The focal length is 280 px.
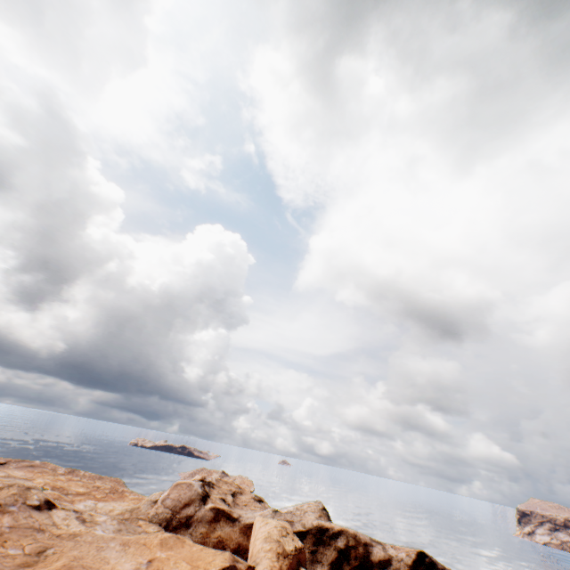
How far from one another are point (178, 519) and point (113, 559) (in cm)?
1791

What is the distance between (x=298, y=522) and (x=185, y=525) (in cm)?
1430

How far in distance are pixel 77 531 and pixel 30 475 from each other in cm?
2526

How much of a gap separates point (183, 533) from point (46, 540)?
18625 mm

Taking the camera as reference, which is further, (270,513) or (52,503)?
(270,513)

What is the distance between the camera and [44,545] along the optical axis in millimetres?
20688

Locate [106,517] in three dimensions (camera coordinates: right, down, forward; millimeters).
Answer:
(-18112, 23622, 28906)

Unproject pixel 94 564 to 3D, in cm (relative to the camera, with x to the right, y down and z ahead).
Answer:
(-1346, 1976, 2017)

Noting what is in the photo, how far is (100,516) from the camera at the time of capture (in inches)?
1130

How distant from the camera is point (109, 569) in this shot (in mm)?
19969

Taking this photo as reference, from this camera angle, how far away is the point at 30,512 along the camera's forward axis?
2300 cm

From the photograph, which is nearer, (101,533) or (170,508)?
(101,533)

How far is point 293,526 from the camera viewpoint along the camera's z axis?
36250 millimetres

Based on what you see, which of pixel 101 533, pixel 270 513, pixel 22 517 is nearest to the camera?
pixel 22 517

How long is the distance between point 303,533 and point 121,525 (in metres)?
21.1

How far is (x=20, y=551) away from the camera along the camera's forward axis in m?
19.4

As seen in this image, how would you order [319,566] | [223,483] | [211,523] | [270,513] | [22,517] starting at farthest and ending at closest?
[223,483], [270,513], [211,523], [319,566], [22,517]

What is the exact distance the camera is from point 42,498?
25219mm

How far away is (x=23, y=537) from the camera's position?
67.7 ft

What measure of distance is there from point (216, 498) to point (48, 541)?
81.7 feet

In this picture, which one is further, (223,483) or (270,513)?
(223,483)

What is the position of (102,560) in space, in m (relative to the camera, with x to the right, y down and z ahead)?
(-13.30, 20.13, 20.81)

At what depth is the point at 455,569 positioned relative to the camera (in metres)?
64.2
